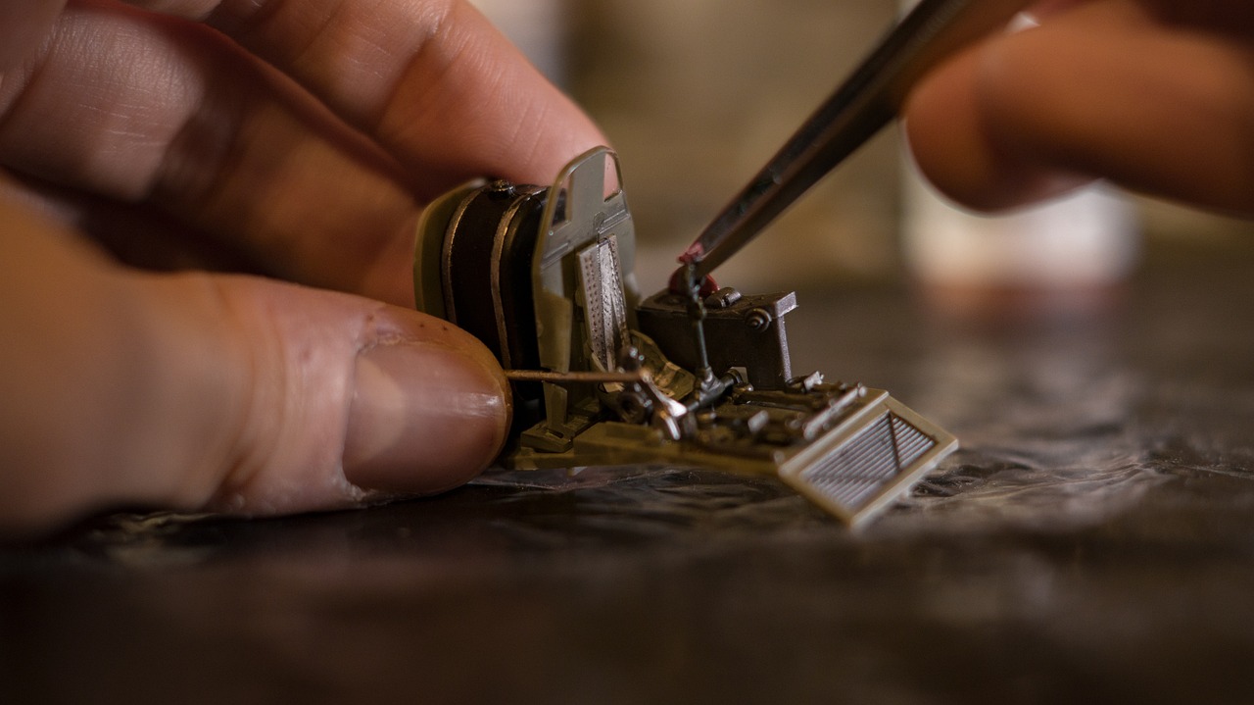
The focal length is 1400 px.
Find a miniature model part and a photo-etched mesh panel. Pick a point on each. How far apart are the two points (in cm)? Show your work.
Miniature model part: pixel (651, 351), depth ~ 12.3 cm
Photo-etched mesh panel: pixel (868, 461), depth ~ 11.0 cm
Gap across the image ~ 1.9 cm
Depth gap = 12.3 - 11.0 = 1.3 cm
Distance = sqrt(gap across the image**2 + depth gap**2) = sqrt(1.9**2 + 1.3**2) = 2.3 cm
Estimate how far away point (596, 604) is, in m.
0.099
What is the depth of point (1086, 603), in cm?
9.6
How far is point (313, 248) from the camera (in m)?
0.149
